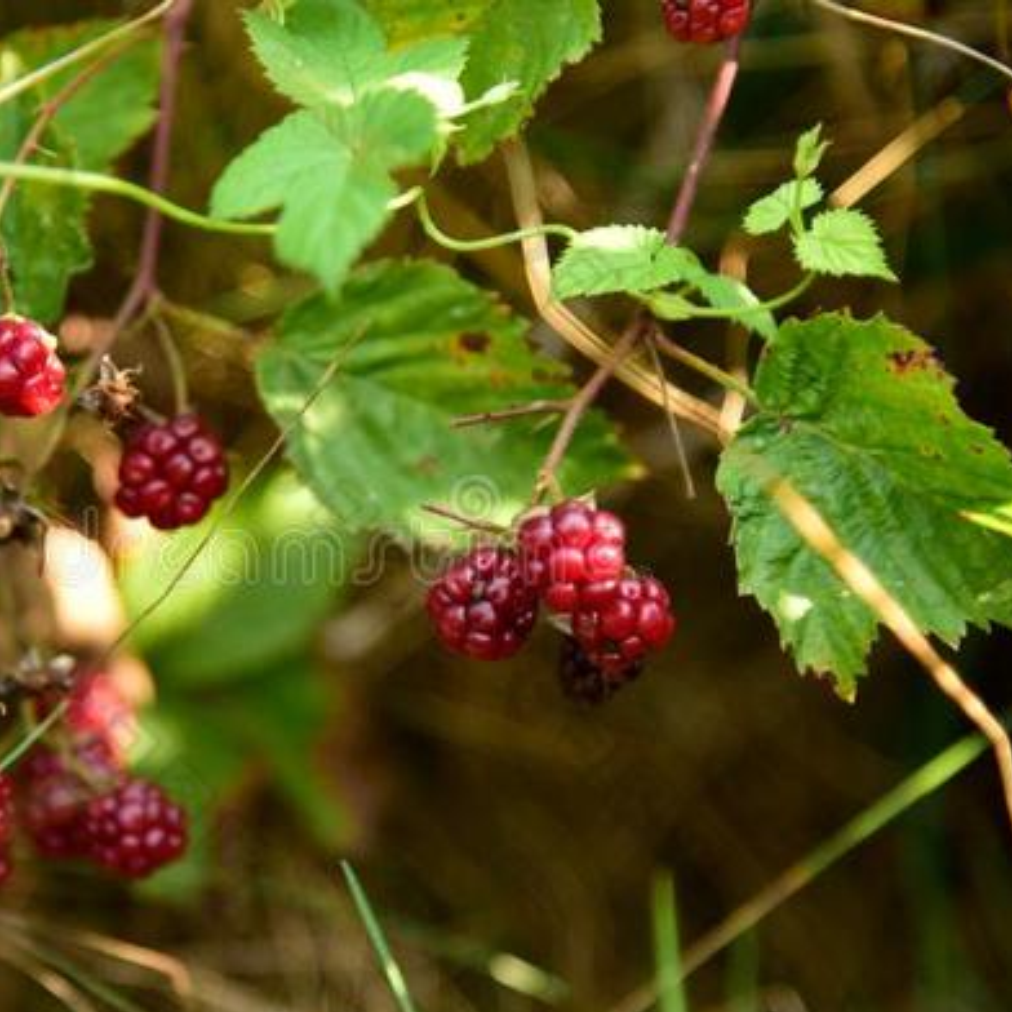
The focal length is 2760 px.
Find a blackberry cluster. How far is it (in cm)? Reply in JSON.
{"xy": [566, 592], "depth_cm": 32.5}
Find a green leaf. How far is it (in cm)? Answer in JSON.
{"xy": [889, 496], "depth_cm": 35.1}
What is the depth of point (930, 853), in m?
0.451
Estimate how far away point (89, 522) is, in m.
0.447
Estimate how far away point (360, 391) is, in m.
0.382
